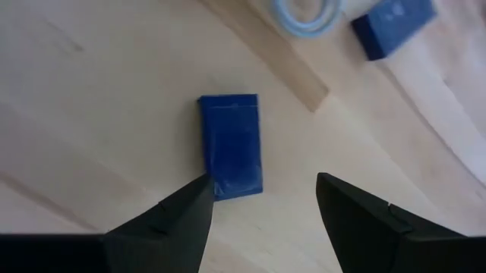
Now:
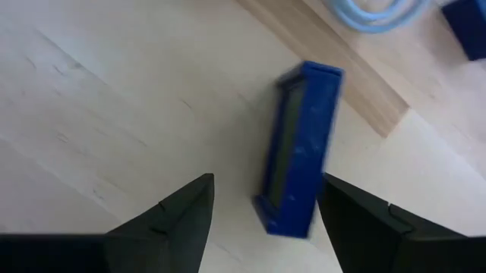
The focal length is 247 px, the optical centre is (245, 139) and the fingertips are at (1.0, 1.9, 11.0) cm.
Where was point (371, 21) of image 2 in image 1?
[304, 29]
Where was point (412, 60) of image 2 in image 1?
[332, 57]
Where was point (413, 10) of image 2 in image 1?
[331, 21]
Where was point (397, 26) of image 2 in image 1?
[321, 32]
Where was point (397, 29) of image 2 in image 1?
[321, 34]
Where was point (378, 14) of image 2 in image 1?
[309, 24]
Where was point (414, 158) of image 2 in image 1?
[333, 128]
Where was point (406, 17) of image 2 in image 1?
[327, 25]
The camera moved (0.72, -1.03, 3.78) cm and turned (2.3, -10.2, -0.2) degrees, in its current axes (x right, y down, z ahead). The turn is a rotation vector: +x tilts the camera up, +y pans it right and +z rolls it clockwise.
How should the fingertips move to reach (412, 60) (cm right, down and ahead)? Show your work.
In image 1: (332, 57)
Lens distortion: small
With the camera's turn undone = (332, 57) rotated by (-2.3, 10.2, 0.2) degrees = (384, 62)
Disparity in x = 384 - 412 = -28 px
Pixels from centre = 384 - 245 = 139 px
Depth = (focal length * move right - pixels from centre * move ahead) / disparity = (247 * 0.72 - 139 * 3.78) / (-28) = (177.84 - 525.42) / (-28) = -347.58 / (-28) = 12.4 cm
Right of the camera = (x - centre x) * depth / focal length = (412 - 245) * 12.4 / 247 = 8.4 cm
Down from the camera = (y - centre y) * depth / focal length = (60 - 139) * 12.4 / 247 = -4.0 cm
Offset = (right, down, depth) - fingertips = (8.4, -4.0, 12.4) - (1.0, 1.9, 11.0) = (7.4, -5.9, 1.4) cm
Between the fingers? no
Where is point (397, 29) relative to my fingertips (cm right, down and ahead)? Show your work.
In image 1: (321, 34)
Lens distortion: small
With the camera's turn undone = (321, 34) rotated by (-2.3, 10.2, 0.2) degrees = (371, 39)
Disparity in x = 371 - 397 = -26 px
Pixels from centre = 371 - 245 = 126 px
Depth = (focal length * move right - pixels from centre * move ahead) / disparity = (247 * 0.72 - 126 * 3.78) / (-26) = (177.84 - 476.28) / (-26) = -298.44 / (-26) = 11.5 cm
Right of the camera = (x - centre x) * depth / focal length = (397 - 245) * 11.5 / 247 = 7.1 cm
Down from the camera = (y - centre y) * depth / focal length = (29 - 139) * 11.5 / 247 = -5.1 cm
Offset = (right, down, depth) - fingertips = (7.1, -5.1, 11.5) - (1.0, 1.9, 11.0) = (6.1, -7.0, 0.5) cm
Between the fingers? no
